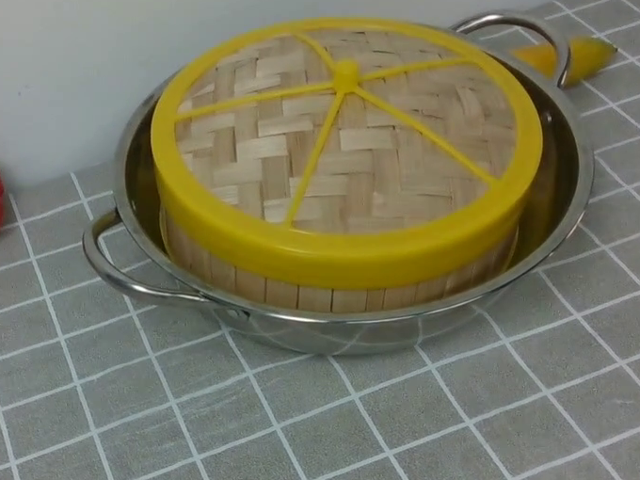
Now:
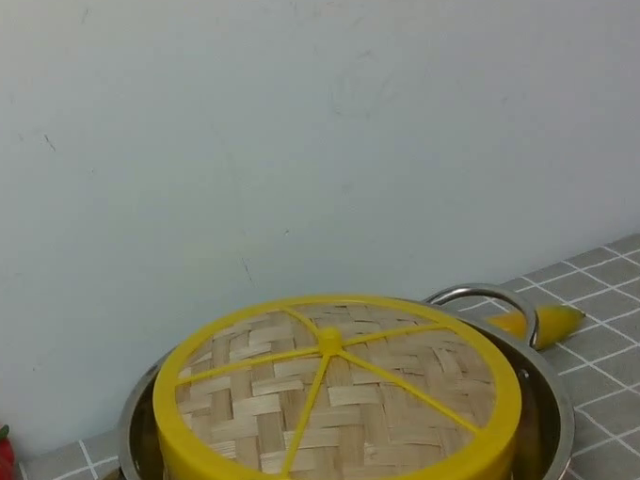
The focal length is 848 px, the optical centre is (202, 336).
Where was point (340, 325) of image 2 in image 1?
[356, 56]
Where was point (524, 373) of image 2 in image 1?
[547, 116]
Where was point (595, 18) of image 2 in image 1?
out of view
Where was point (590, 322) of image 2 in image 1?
[621, 57]
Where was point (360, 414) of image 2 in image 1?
[371, 161]
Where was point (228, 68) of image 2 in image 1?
out of view
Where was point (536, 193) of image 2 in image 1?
out of view
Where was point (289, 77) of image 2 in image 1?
out of view
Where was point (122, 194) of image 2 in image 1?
out of view
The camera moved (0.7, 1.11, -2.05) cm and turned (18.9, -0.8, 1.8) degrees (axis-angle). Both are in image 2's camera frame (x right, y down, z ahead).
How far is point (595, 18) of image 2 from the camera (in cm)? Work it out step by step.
Same point in image 1: out of view, so can't triangulate
Depth by eye ≈ 70.9 cm
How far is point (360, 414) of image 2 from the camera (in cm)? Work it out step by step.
Same point in image 1: (371, 161)
Lens distortion: small
Corrected for the turn = (371, 161) rotated by (-18.9, 0.8, -1.8) degrees = (380, 438)
Shift in y = 438 − 414 = 24 px
Pixels from centre = 438 − 336 = 102 px
Depth = (focal length × move down − pixels from centre × move ahead) / shift = (848 × 1.11 − 102 × (-2.05)) / 24 = (941.28 − (-209.1)) / 24 = 1150.38 / 24 = 47.9 cm
